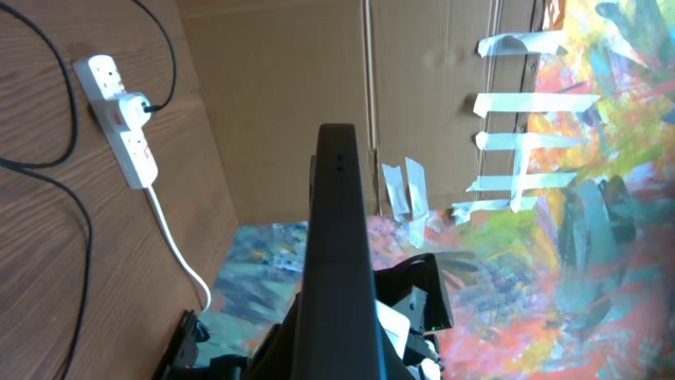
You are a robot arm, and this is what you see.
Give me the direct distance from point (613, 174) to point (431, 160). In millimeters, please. Roughly 555 millimeters in a straight line.
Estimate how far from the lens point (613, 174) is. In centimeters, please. Looks like 101.3 centimeters.
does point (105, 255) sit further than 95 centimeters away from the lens No.
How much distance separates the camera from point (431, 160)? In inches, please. 38.9 inches or so.
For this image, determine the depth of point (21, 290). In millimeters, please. 368 millimeters from the camera.
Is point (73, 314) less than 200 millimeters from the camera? No.
